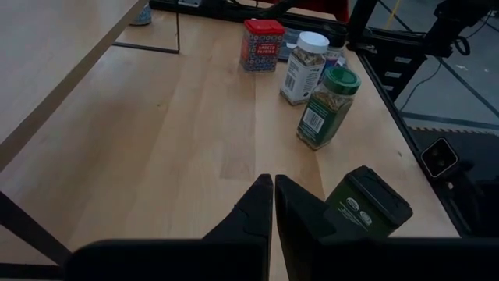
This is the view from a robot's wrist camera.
Question: Set the gripper width for the green-lidded jar at (333, 94): how wide is it? Roughly is fine. Tell me briefly.
Answer: The green-lidded jar at (333, 94) measures 2 inches across.

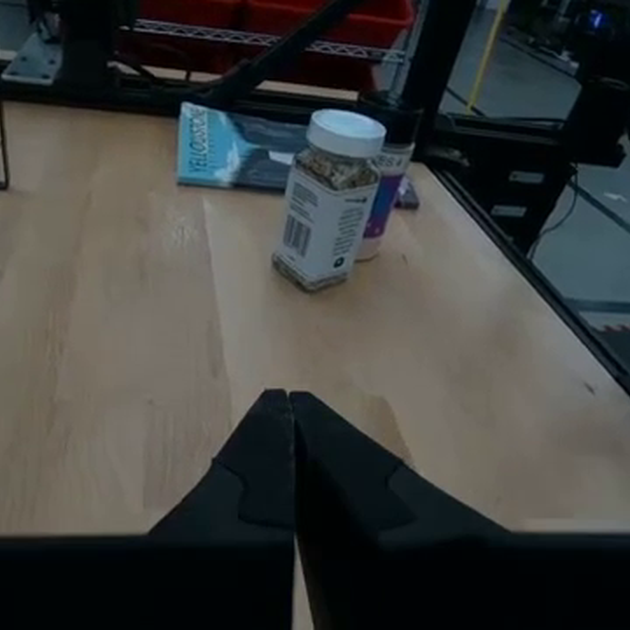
Question: Set the gripper width for the white-lidded spice jar at (333, 175): how wide is it? Roughly is fine. Tell me briefly.
Answer: The white-lidded spice jar at (333, 175) measures 2 inches across.

